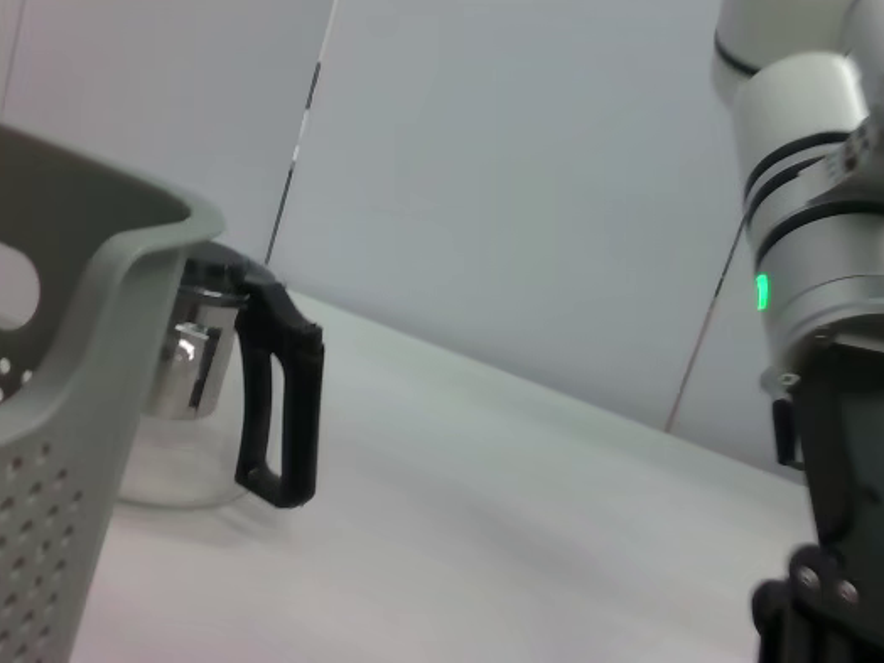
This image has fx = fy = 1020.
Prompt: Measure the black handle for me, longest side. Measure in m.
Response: 0.109

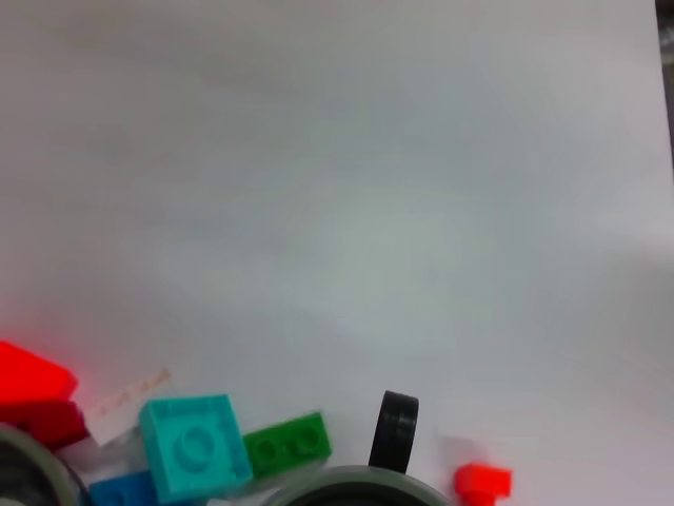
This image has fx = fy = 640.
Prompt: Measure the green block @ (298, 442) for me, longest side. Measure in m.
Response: 0.029

